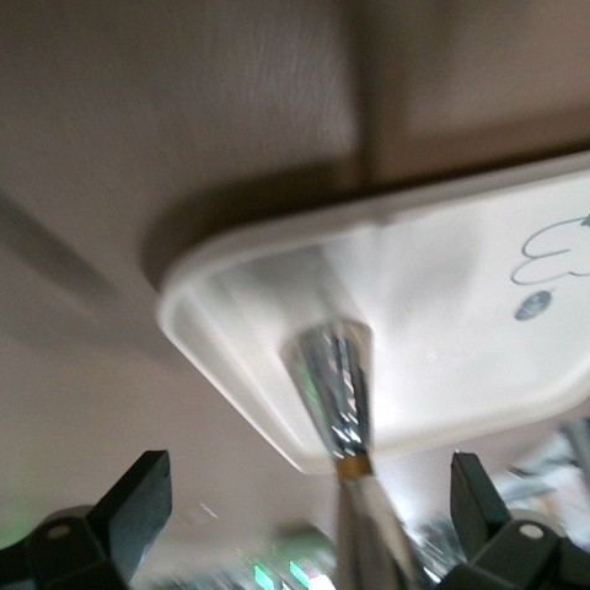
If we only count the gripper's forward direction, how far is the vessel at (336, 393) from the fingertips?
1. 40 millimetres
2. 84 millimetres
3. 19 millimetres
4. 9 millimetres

3.

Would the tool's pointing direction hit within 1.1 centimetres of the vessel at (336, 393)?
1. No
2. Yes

1.

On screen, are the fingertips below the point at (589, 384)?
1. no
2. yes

2.

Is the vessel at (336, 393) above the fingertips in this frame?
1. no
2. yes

2.

